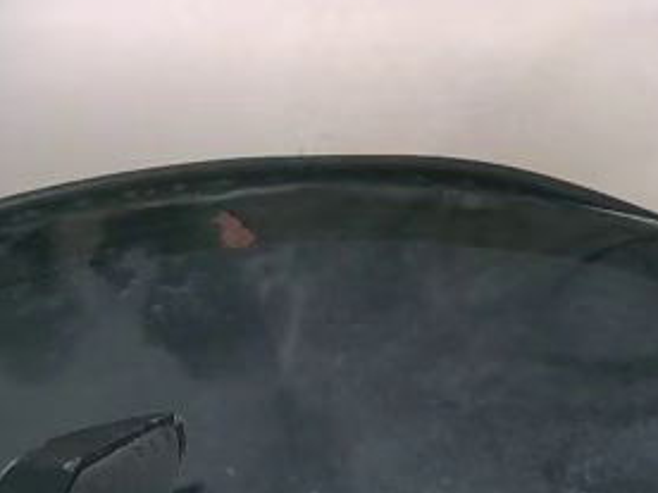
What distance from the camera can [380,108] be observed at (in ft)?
0.622

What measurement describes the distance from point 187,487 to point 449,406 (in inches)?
1.26

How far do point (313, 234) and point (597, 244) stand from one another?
39mm

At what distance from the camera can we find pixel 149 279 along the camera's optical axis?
0.131m

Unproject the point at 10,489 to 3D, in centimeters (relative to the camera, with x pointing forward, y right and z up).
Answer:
(7.6, -2.5, -2.0)

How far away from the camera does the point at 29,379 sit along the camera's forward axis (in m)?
0.122

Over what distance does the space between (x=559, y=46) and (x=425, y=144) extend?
4.5cm

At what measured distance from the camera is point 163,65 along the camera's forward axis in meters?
0.204

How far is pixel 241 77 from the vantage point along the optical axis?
19.9 cm

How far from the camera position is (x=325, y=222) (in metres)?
0.133

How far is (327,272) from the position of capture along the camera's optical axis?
128 millimetres

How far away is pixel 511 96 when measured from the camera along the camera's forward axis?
190 millimetres

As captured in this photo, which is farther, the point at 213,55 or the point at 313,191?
the point at 213,55

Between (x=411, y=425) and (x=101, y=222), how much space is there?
0.052m

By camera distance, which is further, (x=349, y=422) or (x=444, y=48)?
(x=444, y=48)

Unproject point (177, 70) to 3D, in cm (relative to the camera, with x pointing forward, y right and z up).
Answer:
(20.2, -3.0, 3.5)

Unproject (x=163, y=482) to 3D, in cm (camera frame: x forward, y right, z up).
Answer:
(10.0, -1.7, -2.5)

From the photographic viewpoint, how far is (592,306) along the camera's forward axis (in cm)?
11.9

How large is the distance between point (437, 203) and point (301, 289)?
0.022m

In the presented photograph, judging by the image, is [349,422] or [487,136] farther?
[487,136]

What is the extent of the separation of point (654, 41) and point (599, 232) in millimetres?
95
